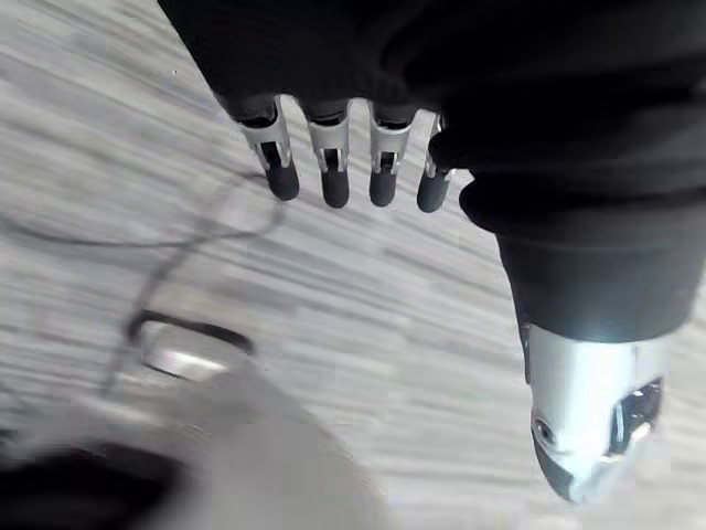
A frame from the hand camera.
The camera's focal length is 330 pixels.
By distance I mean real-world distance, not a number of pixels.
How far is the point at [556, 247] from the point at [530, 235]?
0.6 centimeters

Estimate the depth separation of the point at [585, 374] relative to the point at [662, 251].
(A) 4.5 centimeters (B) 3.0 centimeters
(A) 4.5 centimeters

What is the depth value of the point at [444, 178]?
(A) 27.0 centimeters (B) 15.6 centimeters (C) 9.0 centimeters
(B) 15.6 centimeters

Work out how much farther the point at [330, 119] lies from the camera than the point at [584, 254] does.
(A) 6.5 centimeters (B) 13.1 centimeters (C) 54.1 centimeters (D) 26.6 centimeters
(A) 6.5 centimeters

